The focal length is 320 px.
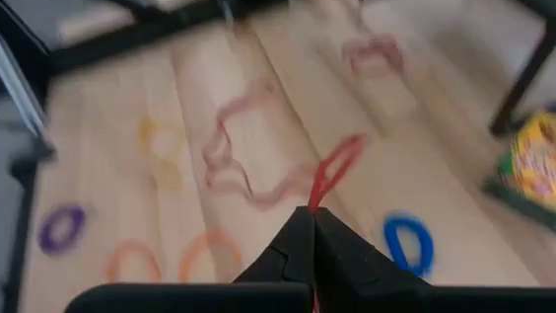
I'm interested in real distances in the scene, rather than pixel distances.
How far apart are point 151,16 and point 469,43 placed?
459 millimetres

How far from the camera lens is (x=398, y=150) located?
33.7cm

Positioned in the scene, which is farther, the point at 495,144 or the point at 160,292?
the point at 495,144

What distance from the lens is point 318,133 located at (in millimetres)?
369

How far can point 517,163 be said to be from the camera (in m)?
0.277

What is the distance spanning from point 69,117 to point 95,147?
87mm

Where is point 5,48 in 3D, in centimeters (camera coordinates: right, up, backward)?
(-37.7, 14.9, -45.2)

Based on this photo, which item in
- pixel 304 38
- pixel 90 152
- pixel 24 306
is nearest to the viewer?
pixel 24 306

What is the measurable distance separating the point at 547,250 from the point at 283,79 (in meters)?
0.332

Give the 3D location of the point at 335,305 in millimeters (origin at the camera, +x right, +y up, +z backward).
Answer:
(14, -35, -74)

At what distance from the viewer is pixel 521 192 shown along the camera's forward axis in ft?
0.859

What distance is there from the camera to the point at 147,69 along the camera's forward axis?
49.8 cm

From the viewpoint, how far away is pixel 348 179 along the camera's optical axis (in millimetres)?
328

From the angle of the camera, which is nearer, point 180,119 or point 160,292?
point 160,292

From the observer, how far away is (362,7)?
0.494 metres

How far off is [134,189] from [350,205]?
0.243 meters

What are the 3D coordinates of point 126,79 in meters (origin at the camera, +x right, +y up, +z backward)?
(-0.230, 0.117, -0.492)

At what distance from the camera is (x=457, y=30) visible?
0.429 m

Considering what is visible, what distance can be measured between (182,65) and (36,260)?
30.9cm

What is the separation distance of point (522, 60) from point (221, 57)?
396 millimetres

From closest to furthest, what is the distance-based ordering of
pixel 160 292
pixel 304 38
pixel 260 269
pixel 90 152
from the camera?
pixel 160 292
pixel 260 269
pixel 90 152
pixel 304 38

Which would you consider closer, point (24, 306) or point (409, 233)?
point (409, 233)

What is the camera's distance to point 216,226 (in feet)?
1.060
